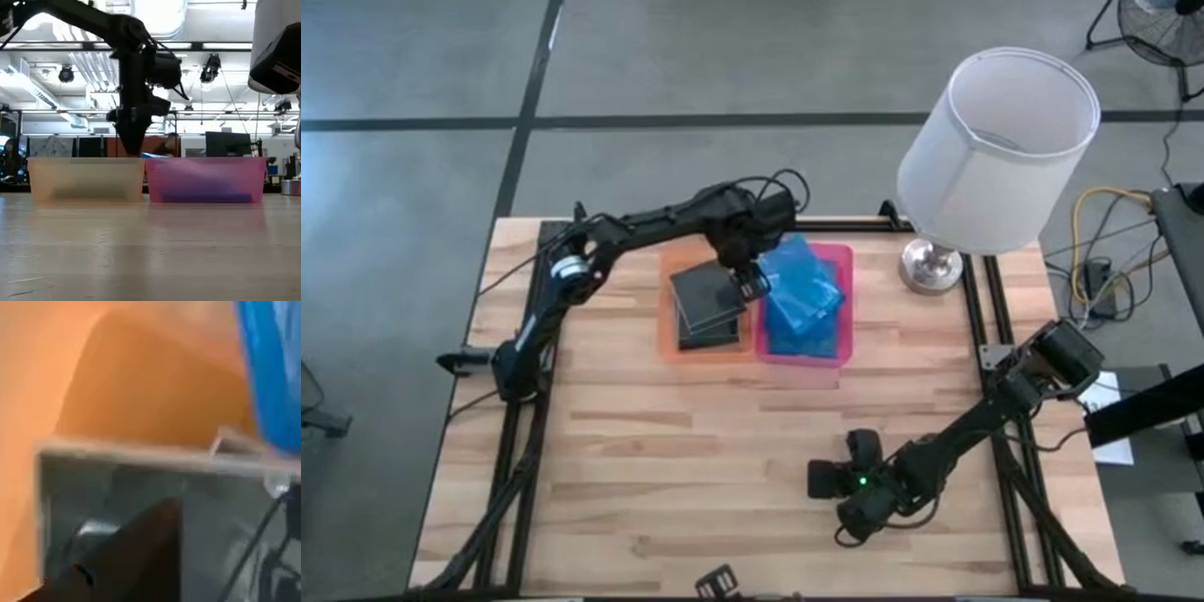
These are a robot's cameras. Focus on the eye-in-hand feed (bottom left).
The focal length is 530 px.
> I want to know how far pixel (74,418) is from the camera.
Roughly 24.6 cm
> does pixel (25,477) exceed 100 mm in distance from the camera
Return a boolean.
True
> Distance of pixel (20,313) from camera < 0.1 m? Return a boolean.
False
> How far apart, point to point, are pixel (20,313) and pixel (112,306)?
Roughly 4.3 cm
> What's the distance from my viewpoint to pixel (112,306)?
Roughly 23.6 cm
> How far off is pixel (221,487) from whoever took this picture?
Roughly 21.2 cm
